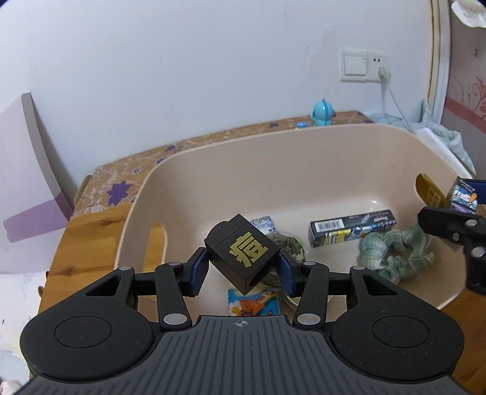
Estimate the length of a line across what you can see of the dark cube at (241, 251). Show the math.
Physical size ~ 4.4 cm
Edge pixels: (216, 226), (265, 275)
Apparent size = sqrt((265 - 216)**2 + (275 - 226)**2) = 69 px
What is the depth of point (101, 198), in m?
0.403
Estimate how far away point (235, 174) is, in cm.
25.1
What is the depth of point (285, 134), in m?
0.228
